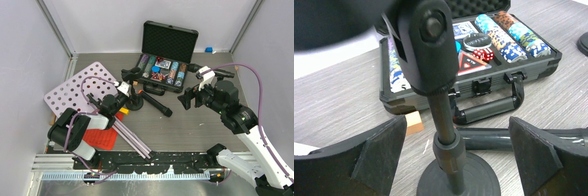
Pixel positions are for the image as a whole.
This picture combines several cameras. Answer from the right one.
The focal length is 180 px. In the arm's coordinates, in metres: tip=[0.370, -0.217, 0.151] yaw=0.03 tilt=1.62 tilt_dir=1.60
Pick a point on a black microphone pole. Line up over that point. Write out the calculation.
Black microphone pole: at (444, 118)
Where the gripper would land: (463, 172)
Gap right in the picture ≈ -0.004 m
Gap up in the picture ≈ -0.029 m (measured parallel to the ground, though from here the point appears above the landing spot)
Picture right, in the arm's axes = (cos(yaw), sin(yaw)) = (cos(0.03), sin(0.03)) = (1.000, 0.030)
Picture up, in the arm's axes = (-sin(yaw), cos(yaw)) = (-0.030, 1.000)
Move = gap right * picture right + gap up * picture up = -0.004 * (1.000, 0.030) + (-0.029) * (-0.030, 1.000) = (-0.003, -0.029) m
New position = tip + move = (0.370, -0.217) + (-0.003, -0.029) = (0.367, -0.246) m
Distance to move = sqrt((-0.003)^2 + (-0.029)^2) = 0.029 m
Lined up to begin with (within 0.02 m)? 0.029 >= 0.02, so no
